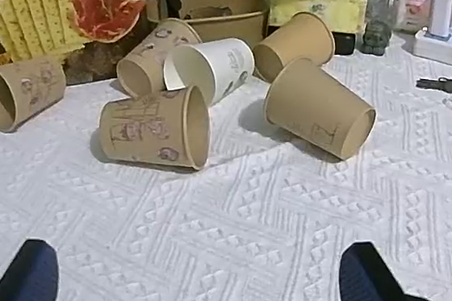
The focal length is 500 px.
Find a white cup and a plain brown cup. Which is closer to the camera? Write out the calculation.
White cup: at (209, 68), depth: about 49.1 cm
Plain brown cup: at (322, 108), depth: about 41.5 cm
Compare the depths: 41.5 < 49.1
Closer: plain brown cup
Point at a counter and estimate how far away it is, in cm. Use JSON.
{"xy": [269, 221], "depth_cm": 37.5}
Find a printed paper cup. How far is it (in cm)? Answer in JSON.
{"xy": [156, 128], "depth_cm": 40.7}
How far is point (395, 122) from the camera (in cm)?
48.2
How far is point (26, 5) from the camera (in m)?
0.537
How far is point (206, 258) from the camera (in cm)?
34.5
